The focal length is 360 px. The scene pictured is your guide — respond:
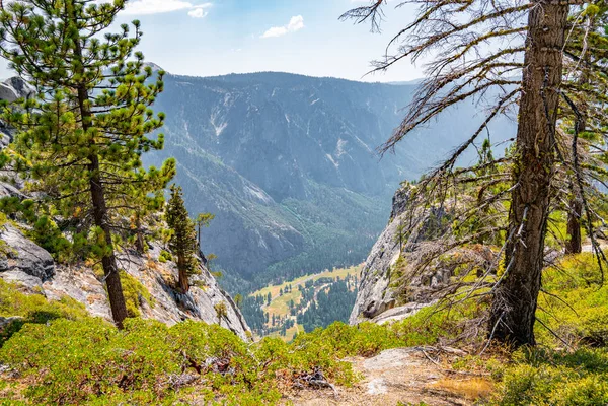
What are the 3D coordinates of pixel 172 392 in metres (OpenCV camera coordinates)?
(-2.58, 3.72, 7.11)

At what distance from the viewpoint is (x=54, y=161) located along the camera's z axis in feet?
44.6

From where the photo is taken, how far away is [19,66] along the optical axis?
1269 centimetres

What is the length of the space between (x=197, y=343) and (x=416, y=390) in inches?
206

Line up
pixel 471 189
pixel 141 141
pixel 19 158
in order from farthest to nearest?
pixel 141 141, pixel 19 158, pixel 471 189

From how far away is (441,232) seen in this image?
949 cm

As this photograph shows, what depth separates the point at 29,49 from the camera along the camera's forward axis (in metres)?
12.5

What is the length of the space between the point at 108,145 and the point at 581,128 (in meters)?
15.1

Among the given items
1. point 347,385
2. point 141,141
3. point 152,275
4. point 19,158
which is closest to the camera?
point 347,385

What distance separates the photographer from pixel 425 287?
955 cm

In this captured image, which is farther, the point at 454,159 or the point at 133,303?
the point at 133,303

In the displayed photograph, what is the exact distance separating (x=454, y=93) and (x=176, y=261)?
37368mm

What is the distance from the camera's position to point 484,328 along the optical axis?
9.71 metres

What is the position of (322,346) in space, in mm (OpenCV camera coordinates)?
(496, 3794, 9555)

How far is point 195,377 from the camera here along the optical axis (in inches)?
331

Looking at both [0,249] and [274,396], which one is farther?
[0,249]

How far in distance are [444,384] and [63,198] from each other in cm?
1450

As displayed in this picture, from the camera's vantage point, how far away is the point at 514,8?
272 inches

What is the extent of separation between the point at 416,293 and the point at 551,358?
122 inches

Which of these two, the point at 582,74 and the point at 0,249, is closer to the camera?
the point at 582,74

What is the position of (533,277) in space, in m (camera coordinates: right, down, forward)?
(5.29, 1.72, 8.32)

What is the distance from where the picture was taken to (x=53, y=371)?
7.59m

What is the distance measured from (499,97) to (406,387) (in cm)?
666
